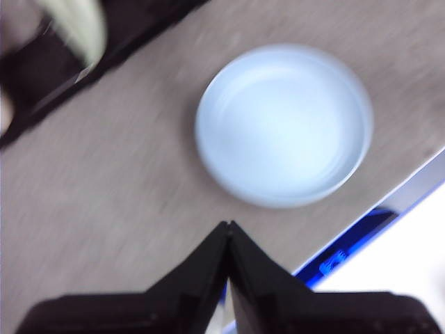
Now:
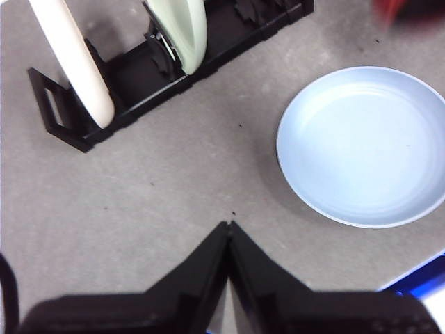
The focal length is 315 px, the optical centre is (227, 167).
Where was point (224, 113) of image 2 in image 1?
[139, 106]
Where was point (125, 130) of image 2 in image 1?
[31, 134]
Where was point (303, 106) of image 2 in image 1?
[219, 91]
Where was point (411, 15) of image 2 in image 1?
out of view
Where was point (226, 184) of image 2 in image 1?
[150, 180]
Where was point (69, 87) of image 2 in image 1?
out of view
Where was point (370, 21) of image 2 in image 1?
[275, 1]
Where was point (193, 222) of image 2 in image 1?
[120, 225]
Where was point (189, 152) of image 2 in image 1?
[106, 152]
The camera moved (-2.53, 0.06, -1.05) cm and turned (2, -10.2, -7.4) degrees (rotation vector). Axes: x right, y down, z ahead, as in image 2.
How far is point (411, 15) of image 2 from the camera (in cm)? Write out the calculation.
In image 1: out of view, so can't triangulate
Depth by eye ~ 42.9 cm
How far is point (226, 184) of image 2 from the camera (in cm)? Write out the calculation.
In image 1: (150, 180)
Lens distortion: small
Corrected for the turn = (150, 180) rotated by (-2, 10.2, 7.4) degrees = (206, 184)
Disparity in x = 206 - 226 = -20 px
Pixels from centre = 206 - 227 = -21 px
Depth = (focal length * move right - pixels from centre * move ahead) / disparity = (315 * (-2.53) - (-21) * (-1.05)) / (-20) = (-796.95 - 22.05) / (-20) = -819 / (-20) = 41.0 cm
